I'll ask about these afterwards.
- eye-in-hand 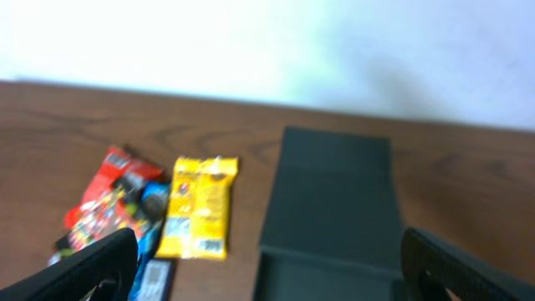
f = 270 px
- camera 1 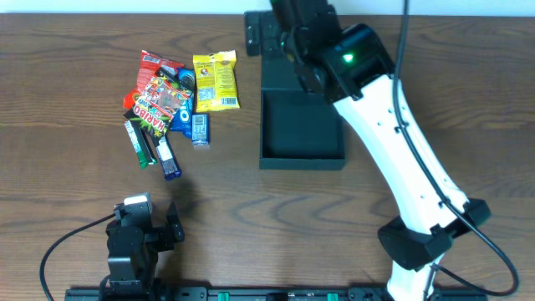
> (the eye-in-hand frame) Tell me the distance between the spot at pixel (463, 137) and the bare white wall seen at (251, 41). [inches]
16.6
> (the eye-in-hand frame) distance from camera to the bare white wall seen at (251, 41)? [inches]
18.3
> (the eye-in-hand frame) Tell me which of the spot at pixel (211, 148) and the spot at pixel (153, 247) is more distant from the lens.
spot at pixel (211, 148)
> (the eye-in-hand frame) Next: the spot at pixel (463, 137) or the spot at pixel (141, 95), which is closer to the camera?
spot at pixel (463, 137)
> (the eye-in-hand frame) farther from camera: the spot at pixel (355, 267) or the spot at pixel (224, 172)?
spot at pixel (224, 172)
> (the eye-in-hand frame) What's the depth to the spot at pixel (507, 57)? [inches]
16.1
